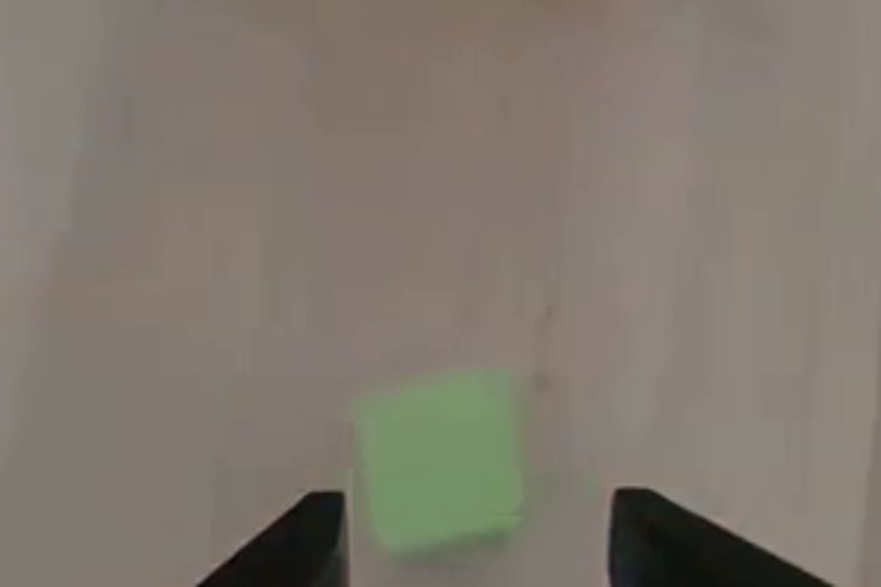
Operator: the green block how wide
In mm, please.
Robot: 36 millimetres.
Operator: What distance separates the green block from the camera in mm?
Robot: 204 millimetres.
